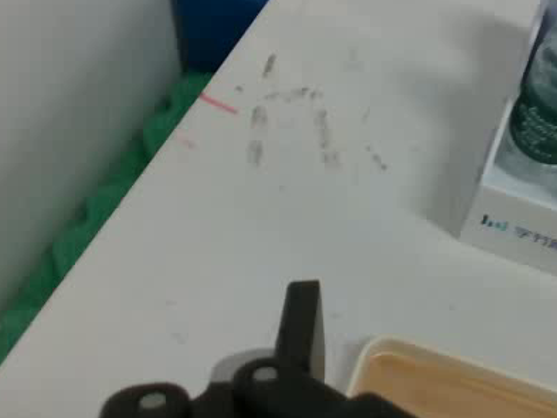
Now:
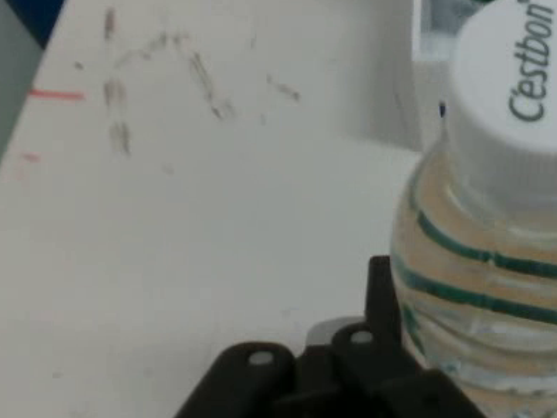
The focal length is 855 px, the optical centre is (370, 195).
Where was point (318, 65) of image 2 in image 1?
[405, 151]
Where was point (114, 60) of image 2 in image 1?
[265, 93]
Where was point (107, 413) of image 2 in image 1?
[197, 338]
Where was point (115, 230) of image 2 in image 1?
[234, 215]
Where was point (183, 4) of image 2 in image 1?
[324, 71]
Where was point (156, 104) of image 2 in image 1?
[286, 136]
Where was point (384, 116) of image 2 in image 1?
[439, 204]
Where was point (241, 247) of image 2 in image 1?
[317, 259]
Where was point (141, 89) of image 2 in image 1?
[278, 122]
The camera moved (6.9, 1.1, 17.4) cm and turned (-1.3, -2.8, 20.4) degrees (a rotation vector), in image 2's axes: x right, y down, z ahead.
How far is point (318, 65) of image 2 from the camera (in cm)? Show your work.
Same point in image 1: (405, 151)
Lens distortion: small
Corrected for the turn = (405, 151) rotated by (1.3, 2.8, -20.4) degrees = (425, 115)
Parallax in x = 425 − 318 = 107 px
Pixels from centre = 425 − 370 = 55 px
Depth = (focal length × move right − pixels from centre × move ahead) / parallax = (855 × 6.9 − 55 × 17.4) / 107 = (5899.5 − 957) / 107 = 4942.5 / 107 = 46.2 cm
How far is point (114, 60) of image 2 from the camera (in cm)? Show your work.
Same point in image 1: (265, 93)
Lens distortion: small
Corrected for the turn = (265, 93) rotated by (1.3, 2.8, -20.4) degrees = (274, 110)
Parallax in x = 274 − 114 = 160 px
Pixels from centre = 274 − 370 = -96 px
Depth = (focal length × move right − pixels from centre × move ahead) / parallax = (855 × 6.9 − (-96) × 17.4) / 160 = (5899.5 − (-1670.4)) / 160 = 7569.9 / 160 = 47.3 cm
